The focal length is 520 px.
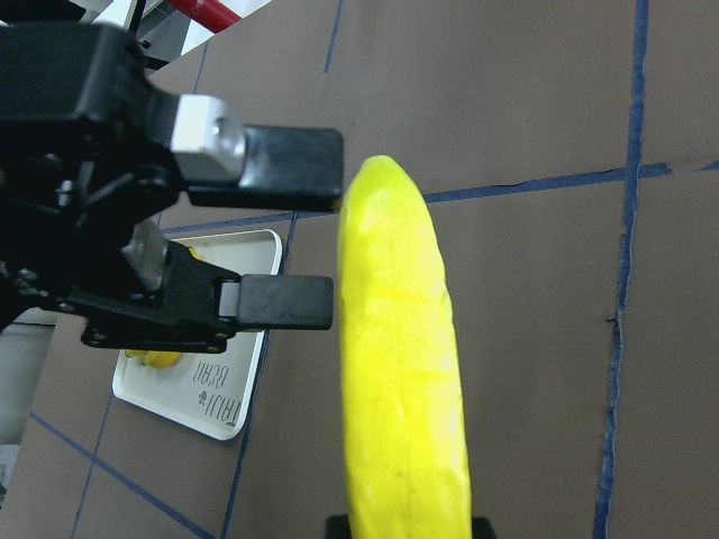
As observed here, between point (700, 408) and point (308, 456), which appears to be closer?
point (700, 408)

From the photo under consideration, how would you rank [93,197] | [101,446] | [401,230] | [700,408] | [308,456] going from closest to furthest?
[401,230] < [93,197] < [700,408] < [308,456] < [101,446]

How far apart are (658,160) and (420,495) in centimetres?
34.7

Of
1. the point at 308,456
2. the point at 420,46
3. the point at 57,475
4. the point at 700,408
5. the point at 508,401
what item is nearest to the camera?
the point at 700,408

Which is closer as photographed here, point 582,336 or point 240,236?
point 582,336

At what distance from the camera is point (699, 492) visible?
1.006 ft

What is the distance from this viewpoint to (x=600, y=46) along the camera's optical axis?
1.417ft

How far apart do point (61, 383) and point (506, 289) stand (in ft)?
3.241

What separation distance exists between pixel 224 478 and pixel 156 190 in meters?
0.527

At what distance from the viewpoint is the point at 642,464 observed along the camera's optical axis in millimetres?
330

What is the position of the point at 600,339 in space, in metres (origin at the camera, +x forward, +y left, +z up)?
(0.369, -0.170, -0.051)

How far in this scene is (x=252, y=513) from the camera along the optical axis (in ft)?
1.853

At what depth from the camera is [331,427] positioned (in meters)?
0.520

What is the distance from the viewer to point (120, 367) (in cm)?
87.0

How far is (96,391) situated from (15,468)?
38.4cm

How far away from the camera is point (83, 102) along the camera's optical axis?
148 mm

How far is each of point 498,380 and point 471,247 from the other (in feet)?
0.394

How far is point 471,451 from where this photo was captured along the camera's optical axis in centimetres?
41.2

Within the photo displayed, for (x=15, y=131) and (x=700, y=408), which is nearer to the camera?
(x=15, y=131)

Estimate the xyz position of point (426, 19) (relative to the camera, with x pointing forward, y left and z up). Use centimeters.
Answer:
(59.2, -7.5, 28.3)

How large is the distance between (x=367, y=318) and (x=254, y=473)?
0.508m

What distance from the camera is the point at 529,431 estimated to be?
1.262 ft

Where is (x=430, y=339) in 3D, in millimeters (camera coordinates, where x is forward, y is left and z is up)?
(135, -18, -19)
